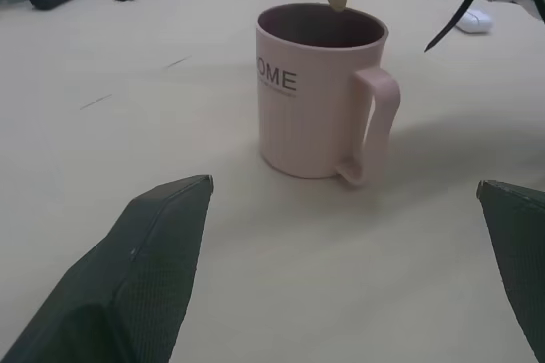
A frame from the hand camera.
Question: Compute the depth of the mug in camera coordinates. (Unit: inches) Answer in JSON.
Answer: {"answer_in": 8.3}

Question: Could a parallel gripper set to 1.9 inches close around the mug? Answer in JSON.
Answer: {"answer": false}

